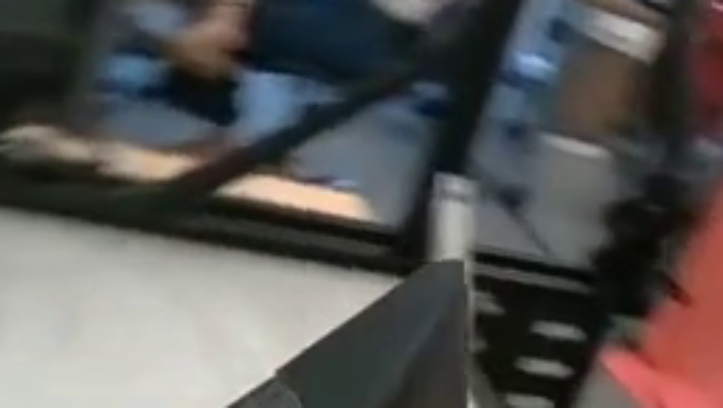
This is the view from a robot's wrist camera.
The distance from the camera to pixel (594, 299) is 95.5 cm.
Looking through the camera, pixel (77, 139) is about 85.2 cm away.
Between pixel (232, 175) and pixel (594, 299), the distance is 40.2 cm.
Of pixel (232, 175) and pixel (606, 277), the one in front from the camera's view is pixel (232, 175).
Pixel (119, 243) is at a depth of 76.6 cm.
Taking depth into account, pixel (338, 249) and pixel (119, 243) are 18.9 cm apart.
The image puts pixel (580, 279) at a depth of 96.3 cm.
